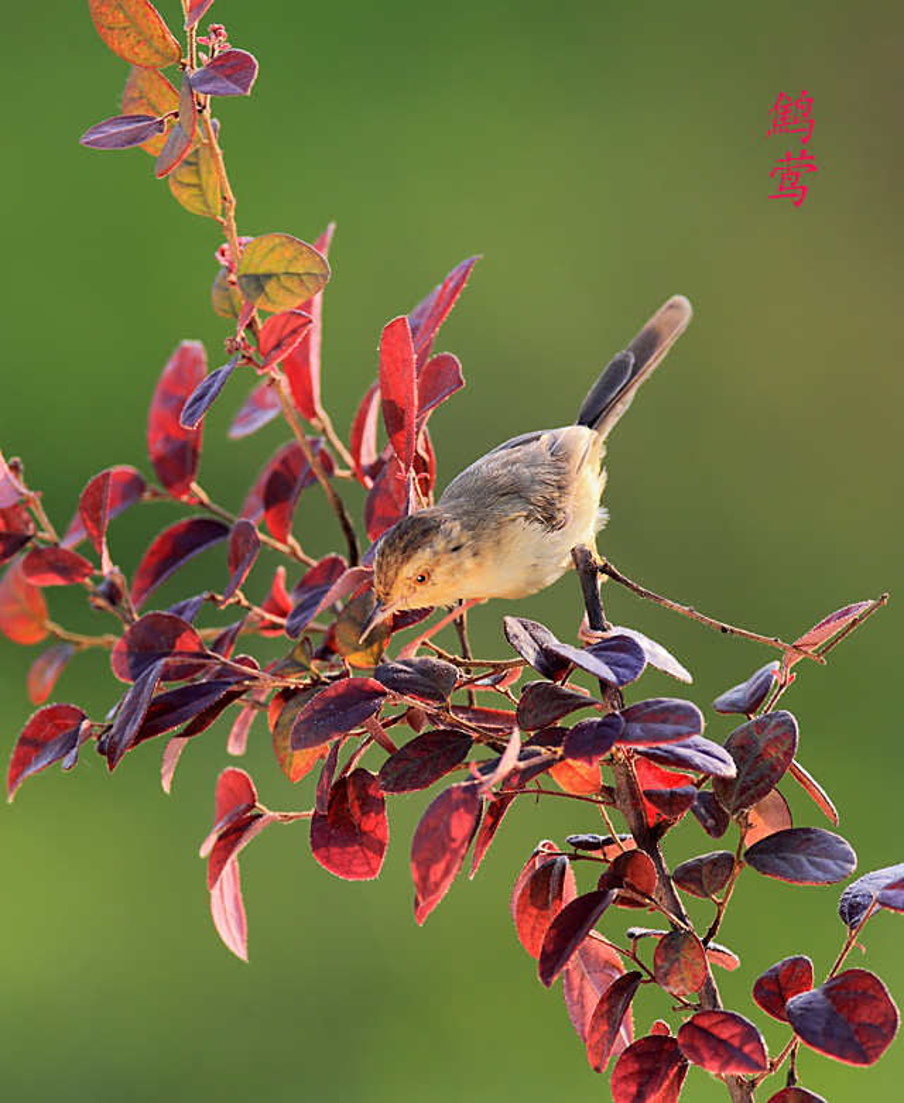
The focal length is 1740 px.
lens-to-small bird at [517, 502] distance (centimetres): 41.9
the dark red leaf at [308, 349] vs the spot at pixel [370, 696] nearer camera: spot at pixel [370, 696]
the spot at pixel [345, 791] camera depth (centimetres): 31.4
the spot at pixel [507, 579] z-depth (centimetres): 40.8
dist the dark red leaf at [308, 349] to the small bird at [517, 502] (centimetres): 6.7
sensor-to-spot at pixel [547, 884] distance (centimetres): 31.1
